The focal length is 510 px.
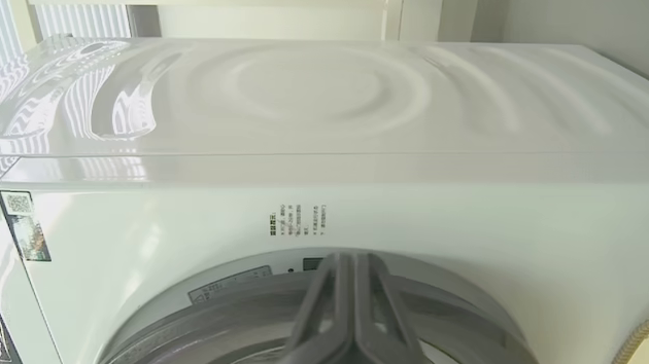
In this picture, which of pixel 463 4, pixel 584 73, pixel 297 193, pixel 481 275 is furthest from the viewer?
pixel 463 4

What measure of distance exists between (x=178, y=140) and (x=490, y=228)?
28.7 cm

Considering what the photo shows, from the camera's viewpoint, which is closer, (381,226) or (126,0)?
(381,226)

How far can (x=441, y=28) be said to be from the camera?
4.516ft

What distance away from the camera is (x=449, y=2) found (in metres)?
1.310

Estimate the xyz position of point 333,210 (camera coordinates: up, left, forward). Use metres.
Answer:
(-0.024, -0.006, 0.413)

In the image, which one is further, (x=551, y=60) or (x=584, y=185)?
(x=551, y=60)

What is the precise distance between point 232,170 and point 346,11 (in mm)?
1032

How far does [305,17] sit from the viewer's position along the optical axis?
1353 mm

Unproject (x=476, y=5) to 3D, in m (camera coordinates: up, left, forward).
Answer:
(0.391, -0.335, 1.152)

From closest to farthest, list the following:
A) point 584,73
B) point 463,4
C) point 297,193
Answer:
1. point 297,193
2. point 584,73
3. point 463,4

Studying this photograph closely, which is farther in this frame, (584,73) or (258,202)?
(584,73)

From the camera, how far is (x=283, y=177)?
0.408 meters

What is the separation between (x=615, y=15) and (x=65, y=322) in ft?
2.717

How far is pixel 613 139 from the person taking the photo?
48.9 centimetres

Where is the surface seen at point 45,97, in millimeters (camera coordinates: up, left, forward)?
(90, 297, 552)

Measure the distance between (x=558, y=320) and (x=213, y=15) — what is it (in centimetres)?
115.3

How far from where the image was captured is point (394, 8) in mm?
1283

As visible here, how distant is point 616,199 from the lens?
0.428 meters

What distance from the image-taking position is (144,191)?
0.394 meters

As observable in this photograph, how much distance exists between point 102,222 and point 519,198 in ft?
1.117

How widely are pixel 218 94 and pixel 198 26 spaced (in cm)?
87.5

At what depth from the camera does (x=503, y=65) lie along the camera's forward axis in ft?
2.335
